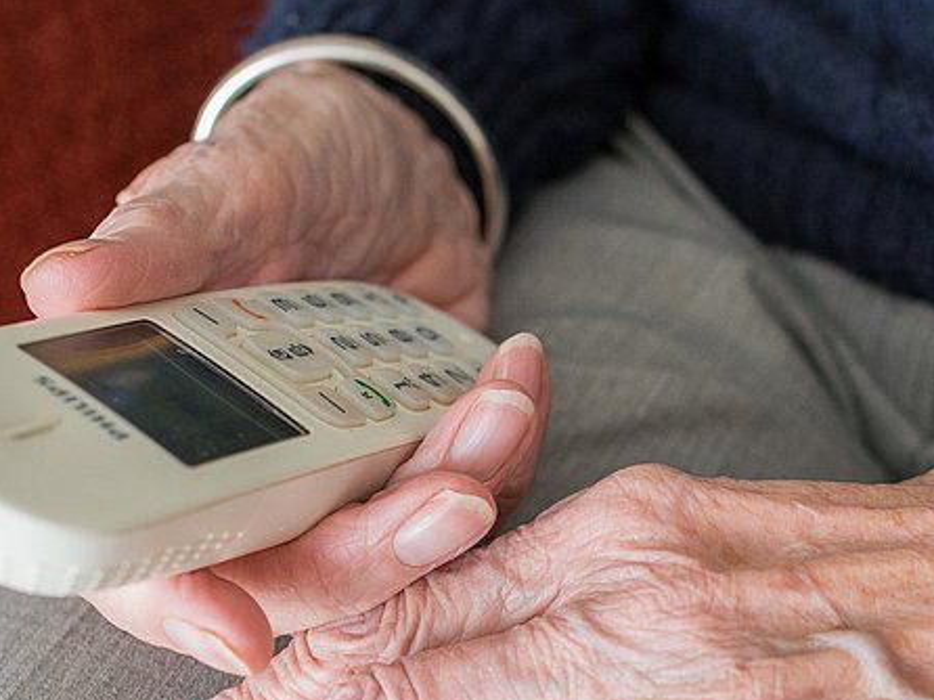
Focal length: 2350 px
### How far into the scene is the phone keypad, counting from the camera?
44.7 cm

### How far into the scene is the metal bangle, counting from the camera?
56.8 cm

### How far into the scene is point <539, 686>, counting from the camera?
41.2 cm

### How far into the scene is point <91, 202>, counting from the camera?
66.2 cm

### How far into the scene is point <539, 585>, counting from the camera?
43.0 cm

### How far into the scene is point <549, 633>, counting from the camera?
41.6 cm

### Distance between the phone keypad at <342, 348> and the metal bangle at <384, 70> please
14.3 cm

